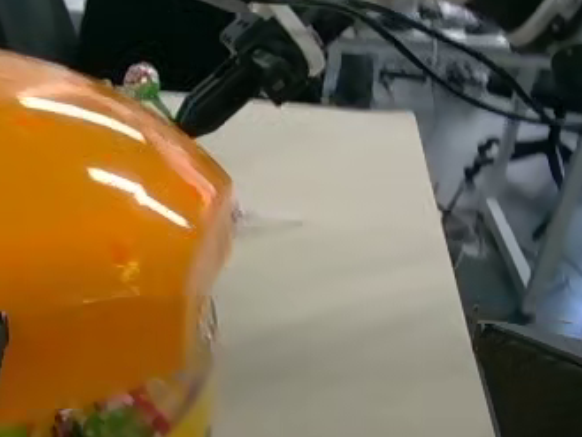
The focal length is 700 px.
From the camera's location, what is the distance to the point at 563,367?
0.084m

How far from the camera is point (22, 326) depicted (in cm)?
10.7

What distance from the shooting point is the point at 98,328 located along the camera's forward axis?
11.9 centimetres

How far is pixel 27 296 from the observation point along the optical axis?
10.7 cm

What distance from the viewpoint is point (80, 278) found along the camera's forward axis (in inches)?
4.44

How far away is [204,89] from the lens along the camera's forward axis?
1.494 ft

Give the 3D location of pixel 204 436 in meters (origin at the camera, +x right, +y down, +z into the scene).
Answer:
(-0.022, 0.057, 0.176)

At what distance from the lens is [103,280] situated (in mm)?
116

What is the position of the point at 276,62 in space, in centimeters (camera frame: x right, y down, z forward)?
(-1.0, -9.5, 44.4)

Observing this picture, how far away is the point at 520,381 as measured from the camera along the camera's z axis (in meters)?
0.093

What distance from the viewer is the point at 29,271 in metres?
0.107

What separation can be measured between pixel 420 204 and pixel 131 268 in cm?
56.0

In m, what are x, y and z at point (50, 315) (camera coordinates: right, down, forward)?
(-0.040, 0.016, 0.110)
